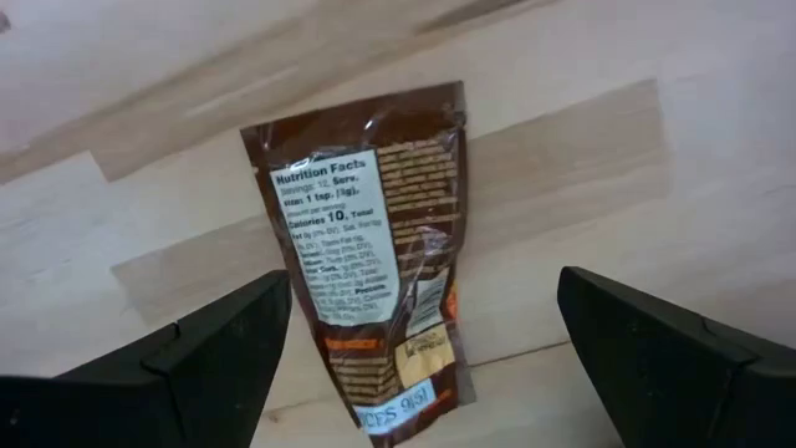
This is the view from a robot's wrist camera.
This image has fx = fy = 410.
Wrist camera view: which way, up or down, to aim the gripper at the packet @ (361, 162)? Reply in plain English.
Looks like up.

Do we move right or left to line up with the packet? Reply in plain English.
Left, as far as I can tell.

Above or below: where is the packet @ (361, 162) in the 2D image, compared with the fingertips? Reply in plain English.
The packet @ (361, 162) appears above the fingertips in the 2D image.

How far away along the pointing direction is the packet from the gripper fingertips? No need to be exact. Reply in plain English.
I'd say 4 cm.

